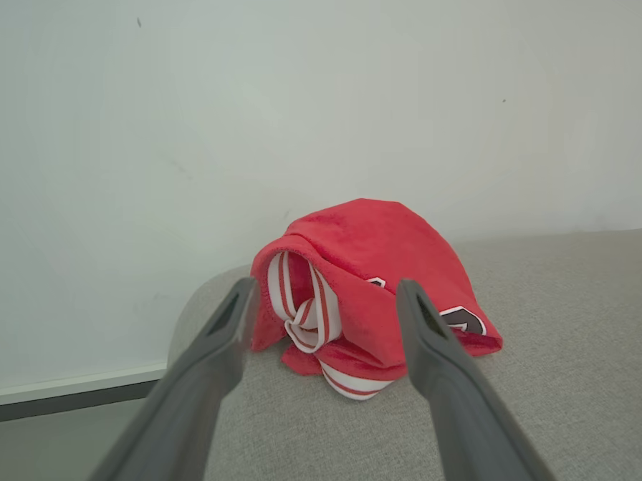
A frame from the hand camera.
Input: Compared with the point at 240,454, is the point at 516,346 closer to the camera? Return JSON.
Output: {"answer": false}
Input: camera to the point at 360,180 longer than camera to the point at 146,22? Return JSON.
Output: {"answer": true}
Input: In this photo, does the point at 233,69 lie less than 19cm from the point the shot was taken from? Return JSON.
Output: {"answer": false}
Input: Estimate depth: the point at 4,169. Measure in centimeters. Return JSON.
Output: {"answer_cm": 43.5}
Input: Quick one: depth of the point at 178,168, in centimeters? Return JSON.
Output: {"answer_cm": 49.4}
